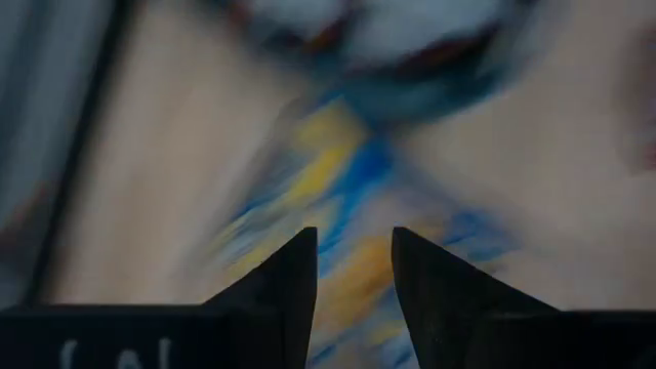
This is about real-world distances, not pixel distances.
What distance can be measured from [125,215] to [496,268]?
343mm

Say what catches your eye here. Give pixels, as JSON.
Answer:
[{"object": "clear container", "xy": [353, 268]}]

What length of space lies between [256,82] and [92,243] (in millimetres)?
220

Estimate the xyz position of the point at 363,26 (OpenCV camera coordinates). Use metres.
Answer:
(0.030, -0.148, 0.302)

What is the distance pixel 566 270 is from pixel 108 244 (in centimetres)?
41.6

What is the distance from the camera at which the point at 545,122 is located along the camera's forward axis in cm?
29.1

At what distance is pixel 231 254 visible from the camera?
303mm

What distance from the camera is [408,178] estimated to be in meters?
0.30

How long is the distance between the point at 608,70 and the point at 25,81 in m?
0.55

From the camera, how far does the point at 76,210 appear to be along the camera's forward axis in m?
0.32

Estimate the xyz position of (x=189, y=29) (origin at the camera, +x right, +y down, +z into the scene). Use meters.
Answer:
(-0.137, -0.153, 0.317)

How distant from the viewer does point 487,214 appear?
0.29 m

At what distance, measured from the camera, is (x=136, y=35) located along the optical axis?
0.32 meters

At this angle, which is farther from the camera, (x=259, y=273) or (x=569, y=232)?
(x=569, y=232)

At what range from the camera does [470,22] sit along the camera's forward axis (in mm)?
294

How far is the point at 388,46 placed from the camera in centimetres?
29.8

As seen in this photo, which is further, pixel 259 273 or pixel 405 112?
pixel 405 112
